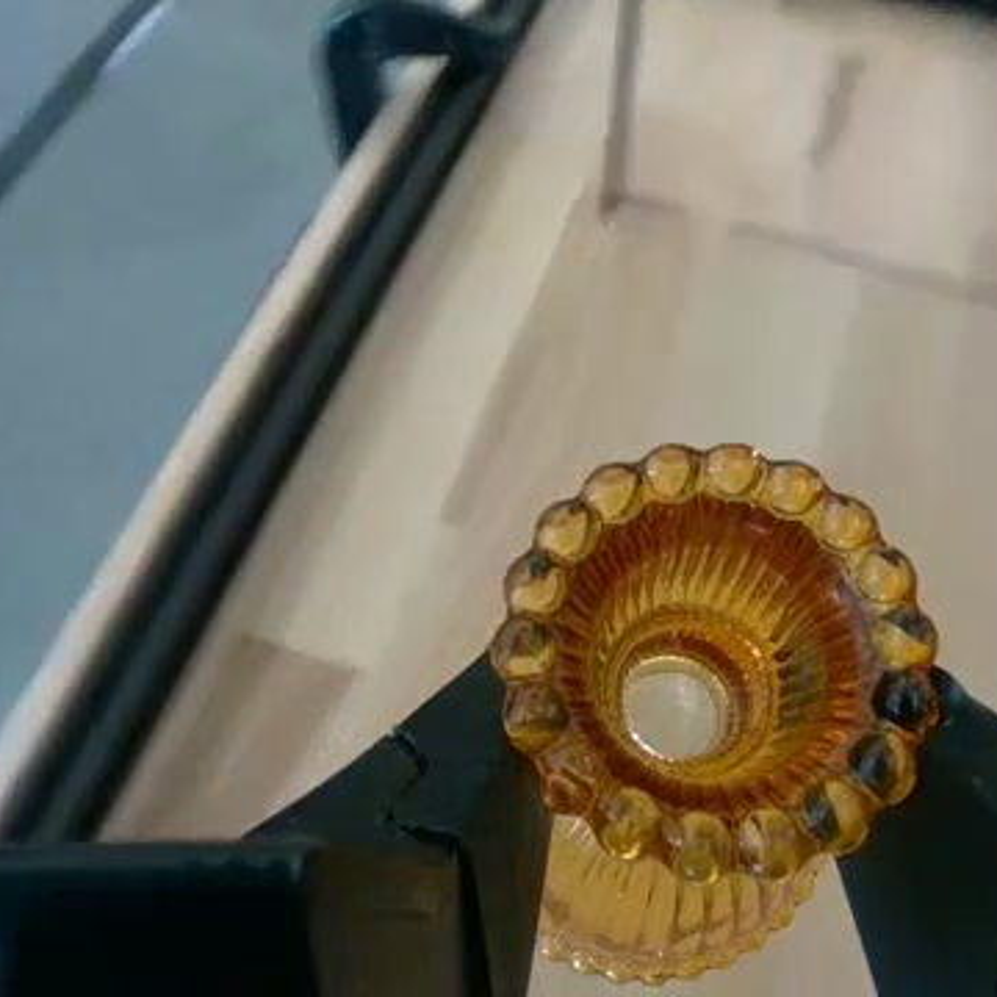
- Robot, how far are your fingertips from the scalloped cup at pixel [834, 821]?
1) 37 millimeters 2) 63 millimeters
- 1
